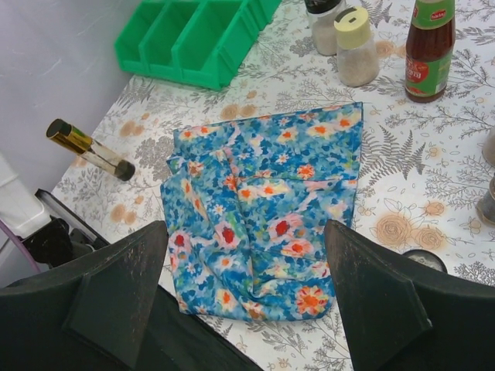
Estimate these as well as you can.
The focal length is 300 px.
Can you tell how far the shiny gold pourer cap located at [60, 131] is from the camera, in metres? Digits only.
0.504

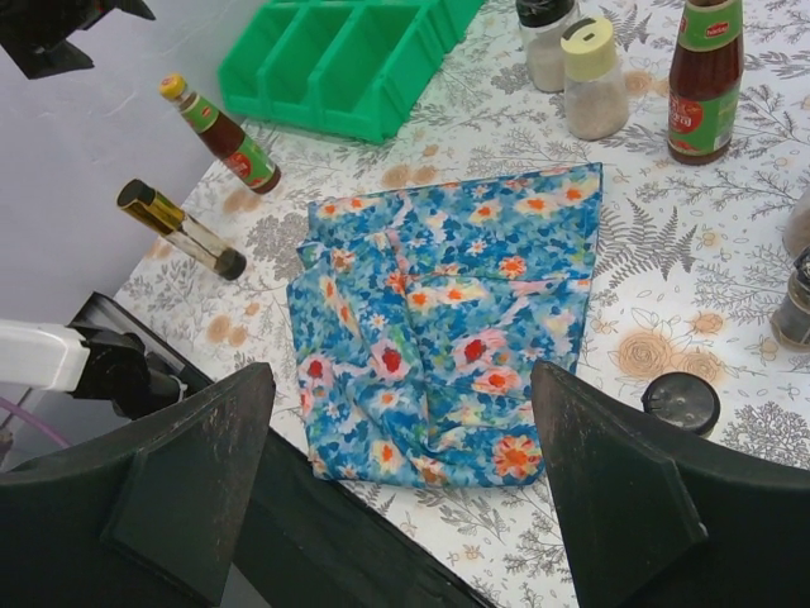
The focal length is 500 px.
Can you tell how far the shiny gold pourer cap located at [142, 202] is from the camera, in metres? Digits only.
0.546

